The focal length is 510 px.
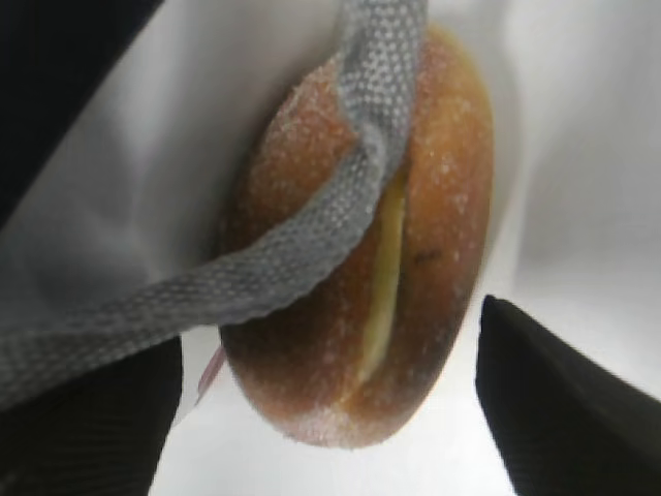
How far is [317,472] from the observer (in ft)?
0.64

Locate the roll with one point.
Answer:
(435, 206)

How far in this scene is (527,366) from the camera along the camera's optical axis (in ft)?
0.31

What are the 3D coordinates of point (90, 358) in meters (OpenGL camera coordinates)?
(-0.041, -0.022, -0.087)

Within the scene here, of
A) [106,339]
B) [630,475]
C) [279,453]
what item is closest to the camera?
[630,475]

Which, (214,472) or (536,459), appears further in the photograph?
(214,472)

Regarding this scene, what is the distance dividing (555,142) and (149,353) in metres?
0.12

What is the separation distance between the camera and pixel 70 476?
71 millimetres

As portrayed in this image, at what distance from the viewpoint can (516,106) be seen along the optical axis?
5.76 inches

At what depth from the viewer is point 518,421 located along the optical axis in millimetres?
99

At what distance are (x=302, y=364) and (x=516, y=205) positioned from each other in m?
0.08

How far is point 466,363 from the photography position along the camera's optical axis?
16.0cm

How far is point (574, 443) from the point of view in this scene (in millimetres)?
78

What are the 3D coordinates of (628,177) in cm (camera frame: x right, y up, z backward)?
(7.8, 1.4, -13.5)

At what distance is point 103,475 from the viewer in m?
0.08

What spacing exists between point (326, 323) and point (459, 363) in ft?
0.23

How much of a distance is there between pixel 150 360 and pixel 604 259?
11.8 centimetres

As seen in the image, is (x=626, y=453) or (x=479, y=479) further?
(x=479, y=479)
